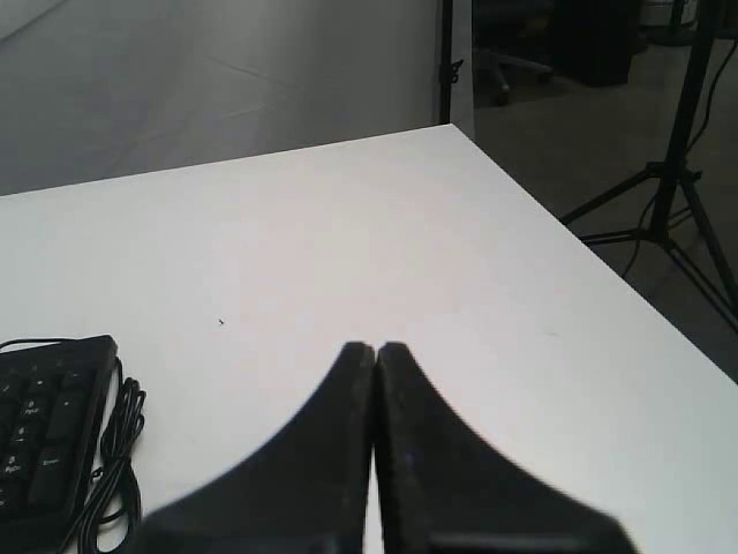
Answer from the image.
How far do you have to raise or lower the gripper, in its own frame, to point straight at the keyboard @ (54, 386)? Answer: Down: 10.5 cm
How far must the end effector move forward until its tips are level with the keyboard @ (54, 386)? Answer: Approximately 17.2 cm
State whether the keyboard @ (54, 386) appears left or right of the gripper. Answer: Left
